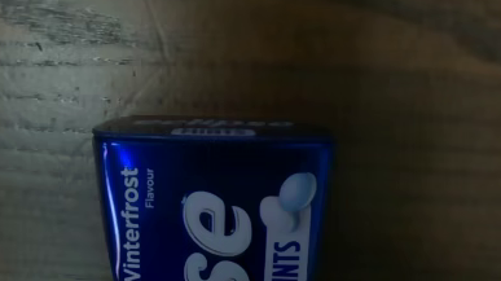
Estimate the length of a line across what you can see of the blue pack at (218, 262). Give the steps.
True size ≈ 3.5 cm
Edges: (110, 262), (315, 262)
Size in pixels = 315 - 110 = 205 px
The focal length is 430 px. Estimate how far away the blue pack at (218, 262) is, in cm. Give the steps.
Depth = focal length * true size / size in pixels = 430 * 3.5 / 205 = 7.3 cm
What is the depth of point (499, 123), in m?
0.090
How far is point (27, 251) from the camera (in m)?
0.098
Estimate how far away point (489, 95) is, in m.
0.089
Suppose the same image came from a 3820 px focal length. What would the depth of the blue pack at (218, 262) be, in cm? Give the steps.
Depth = focal length * true size / size in pixels = 3820 * 3.5 / 205 = 65.2 cm
